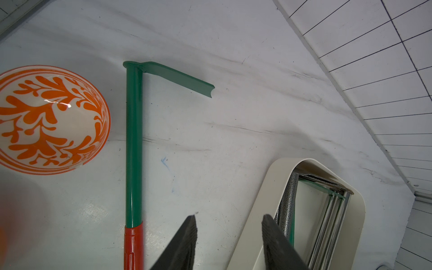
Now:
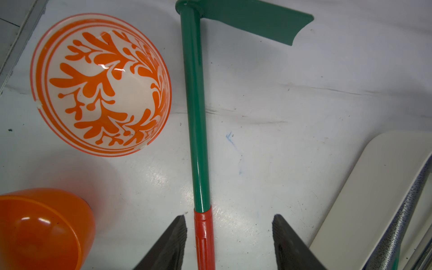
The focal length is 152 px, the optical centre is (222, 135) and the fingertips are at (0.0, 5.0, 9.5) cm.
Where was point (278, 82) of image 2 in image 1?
[204, 120]
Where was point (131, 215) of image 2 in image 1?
[54, 239]
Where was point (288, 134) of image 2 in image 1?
[212, 159]
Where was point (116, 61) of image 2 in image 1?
[63, 97]
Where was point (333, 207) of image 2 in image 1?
[249, 217]
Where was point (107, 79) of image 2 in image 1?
[51, 109]
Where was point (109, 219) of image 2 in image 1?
[25, 246]
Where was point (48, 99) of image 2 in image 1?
out of view
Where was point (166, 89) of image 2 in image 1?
[107, 121]
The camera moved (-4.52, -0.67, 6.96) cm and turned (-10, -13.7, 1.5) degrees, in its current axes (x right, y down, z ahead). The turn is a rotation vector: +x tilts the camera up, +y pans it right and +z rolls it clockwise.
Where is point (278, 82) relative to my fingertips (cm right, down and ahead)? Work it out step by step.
In image 1: (204, 120)
Lens distortion: small
Without the rotation = (204, 120) rotated by (10, 13.7, -1.5) degrees = (240, 92)
Disparity in x = 240 − 278 = -38 px
Pixels from centre = 240 − 222 = 18 px
Depth = (focal length × move right − pixels from centre × move ahead) / disparity = (152 × (-4.52) − 18 × 6.96) / (-38) = (-687.04 − 125.28) / (-38) = -812.32 / (-38) = 21.4 cm
Right of the camera ≈ 7.8 cm
Down from the camera ≈ -7.1 cm
Offset = (right, down, depth) − fingertips = (7.8, -7.1, 21.4) − (0.0, 5.0, 9.5) = (7.8, -12.1, 11.9) cm
Between the fingers? no
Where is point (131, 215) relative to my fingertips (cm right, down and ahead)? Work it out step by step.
In image 1: (54, 239)
Lens distortion: small
Without the rotation = (54, 239) rotated by (10, 13.7, -1.5) degrees = (130, 192)
Disparity in y = 192 − 215 = -23 px
Pixels from centre = 192 − 135 = 57 px
Depth = (focal length × move down − pixels from centre × move ahead) / disparity = (152 × (-0.67) − 57 × 6.96) / (-23) = (-101.84 − 396.72) / (-23) = -498.56 / (-23) = 21.7 cm
Right of the camera ≈ -13.2 cm
Down from the camera ≈ 10.7 cm
Offset = (right, down, depth) − fingertips = (-13.2, 10.7, 21.7) − (0.0, 5.0, 9.5) = (-13.2, 5.7, 12.2) cm
Between the fingers? no
